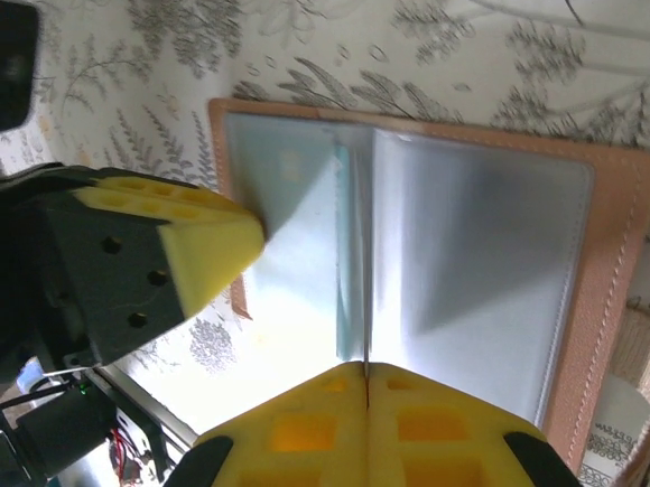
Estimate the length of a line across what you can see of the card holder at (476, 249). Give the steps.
True size: about 13.5 cm
Edge pixels: (257, 212), (620, 314)
Size in the image = sqrt((620 - 257)^2 + (314 - 212)^2) = 377 px
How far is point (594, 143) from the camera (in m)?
0.10
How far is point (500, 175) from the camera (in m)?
0.12
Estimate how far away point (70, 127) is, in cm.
28.5
